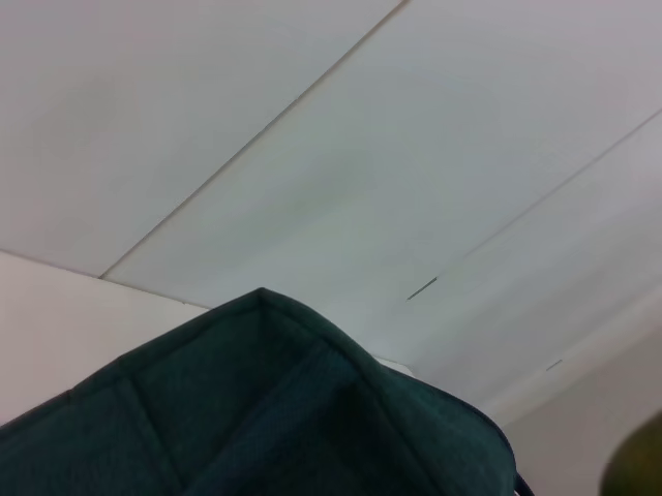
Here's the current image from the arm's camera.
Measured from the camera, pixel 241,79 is 375 mm away.
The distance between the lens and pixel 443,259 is 685 mm.
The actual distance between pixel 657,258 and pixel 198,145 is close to 833 mm.
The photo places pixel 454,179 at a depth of 561 mm.
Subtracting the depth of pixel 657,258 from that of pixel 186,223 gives -520 mm.
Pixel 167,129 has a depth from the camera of 383 mm.
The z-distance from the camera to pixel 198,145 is 404 mm.
